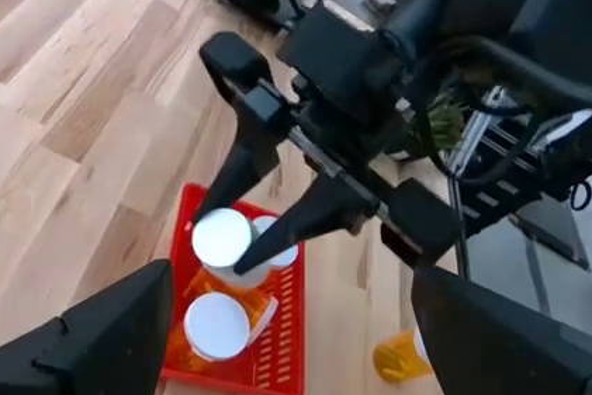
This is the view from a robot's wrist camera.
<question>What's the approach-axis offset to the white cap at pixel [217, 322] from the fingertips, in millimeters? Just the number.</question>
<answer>165</answer>
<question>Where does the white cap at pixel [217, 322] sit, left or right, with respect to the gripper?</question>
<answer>left</answer>
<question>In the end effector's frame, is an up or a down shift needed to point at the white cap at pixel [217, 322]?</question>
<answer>down</answer>
